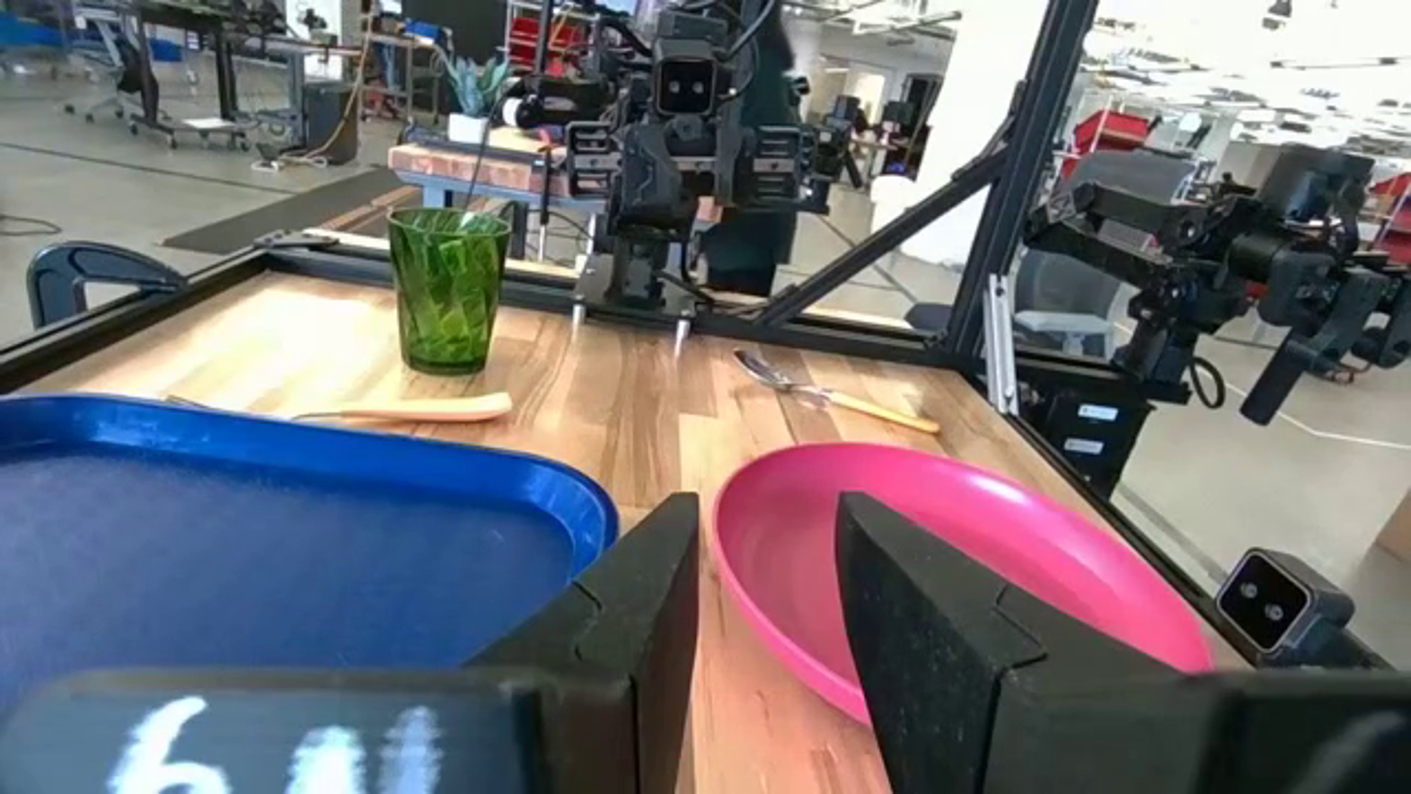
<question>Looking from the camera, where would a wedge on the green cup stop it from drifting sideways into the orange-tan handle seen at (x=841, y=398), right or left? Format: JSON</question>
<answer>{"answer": "right"}</answer>
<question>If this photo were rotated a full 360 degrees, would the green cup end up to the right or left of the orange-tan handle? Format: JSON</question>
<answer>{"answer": "left"}</answer>
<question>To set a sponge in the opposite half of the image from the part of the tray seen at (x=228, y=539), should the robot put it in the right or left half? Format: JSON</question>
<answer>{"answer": "right"}</answer>
